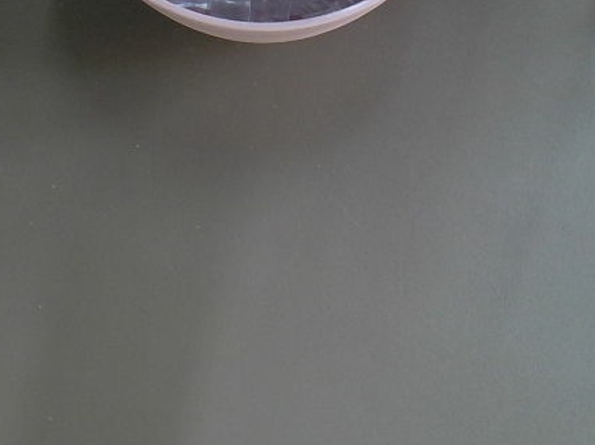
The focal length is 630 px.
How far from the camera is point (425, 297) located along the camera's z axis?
1.199 feet

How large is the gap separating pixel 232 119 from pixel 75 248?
0.118 meters

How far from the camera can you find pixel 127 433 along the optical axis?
1.154 feet

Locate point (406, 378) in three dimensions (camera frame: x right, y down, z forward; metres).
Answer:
(0.062, 0.090, 0.362)

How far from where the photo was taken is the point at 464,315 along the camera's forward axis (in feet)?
1.201

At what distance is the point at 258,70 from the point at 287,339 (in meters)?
0.157

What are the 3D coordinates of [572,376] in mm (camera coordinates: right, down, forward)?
(156, 88, 367)

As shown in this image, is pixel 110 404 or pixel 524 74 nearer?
pixel 110 404

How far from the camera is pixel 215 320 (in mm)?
358

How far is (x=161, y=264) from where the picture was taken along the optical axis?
359 millimetres

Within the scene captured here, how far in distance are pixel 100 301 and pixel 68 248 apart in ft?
0.118

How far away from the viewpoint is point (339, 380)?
360 mm

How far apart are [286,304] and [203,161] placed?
96 mm

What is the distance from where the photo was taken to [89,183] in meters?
0.359

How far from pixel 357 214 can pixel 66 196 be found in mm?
169

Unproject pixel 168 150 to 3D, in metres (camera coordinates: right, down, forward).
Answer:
(-0.075, -0.042, 0.363)

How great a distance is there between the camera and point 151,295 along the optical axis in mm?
357

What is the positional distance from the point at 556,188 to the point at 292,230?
0.153 meters

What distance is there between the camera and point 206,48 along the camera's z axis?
0.368 metres
